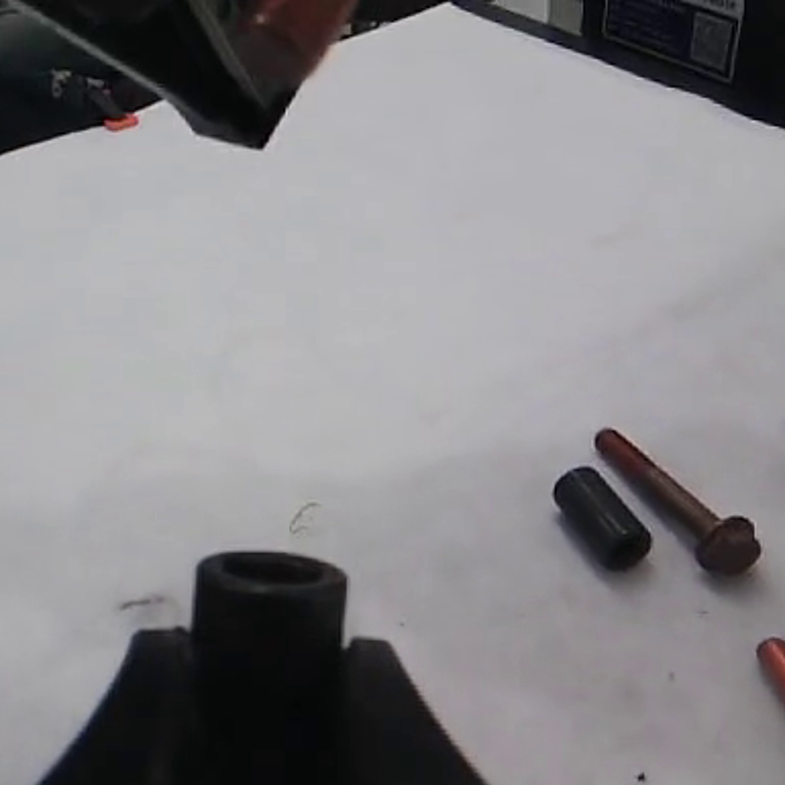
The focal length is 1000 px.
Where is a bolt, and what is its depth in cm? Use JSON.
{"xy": [726, 541], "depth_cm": 31.6}
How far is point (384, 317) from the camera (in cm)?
45.9
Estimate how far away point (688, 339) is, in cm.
41.5
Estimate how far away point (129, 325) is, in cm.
48.3
